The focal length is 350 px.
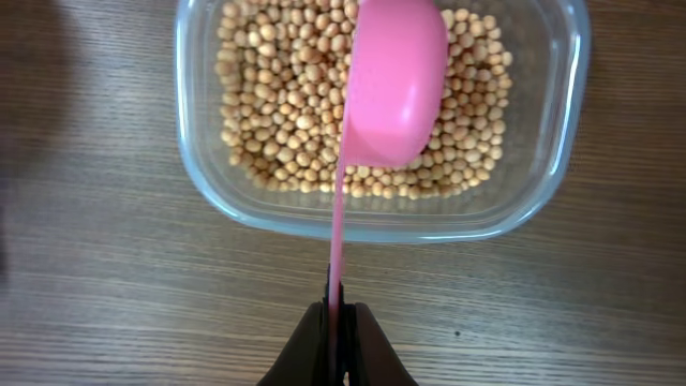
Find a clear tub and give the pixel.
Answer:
(557, 161)

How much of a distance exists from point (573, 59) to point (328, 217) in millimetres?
116

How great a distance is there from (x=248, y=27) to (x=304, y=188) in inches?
3.00

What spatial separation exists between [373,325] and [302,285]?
0.160 m

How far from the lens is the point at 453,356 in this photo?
243mm

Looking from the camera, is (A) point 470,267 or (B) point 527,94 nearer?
(B) point 527,94

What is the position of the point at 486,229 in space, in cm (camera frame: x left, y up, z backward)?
(-6.2, -1.6, -14.7)

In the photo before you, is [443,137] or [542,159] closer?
[542,159]

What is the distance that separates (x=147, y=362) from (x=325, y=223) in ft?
0.633

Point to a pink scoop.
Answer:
(394, 79)

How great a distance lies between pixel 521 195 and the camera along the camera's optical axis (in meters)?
0.149

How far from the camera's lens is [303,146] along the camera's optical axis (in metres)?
0.177

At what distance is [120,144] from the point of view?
0.691 feet

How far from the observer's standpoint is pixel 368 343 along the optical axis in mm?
69

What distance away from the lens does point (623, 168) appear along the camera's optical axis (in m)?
0.215

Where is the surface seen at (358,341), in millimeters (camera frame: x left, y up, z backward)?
(-4, -30, -70)

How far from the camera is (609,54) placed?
0.201m

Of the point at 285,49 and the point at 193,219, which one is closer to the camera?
the point at 285,49

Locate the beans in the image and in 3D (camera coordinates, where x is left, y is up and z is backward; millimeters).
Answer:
(267, 118), at (34, 35, -166)

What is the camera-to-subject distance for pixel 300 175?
0.175 m
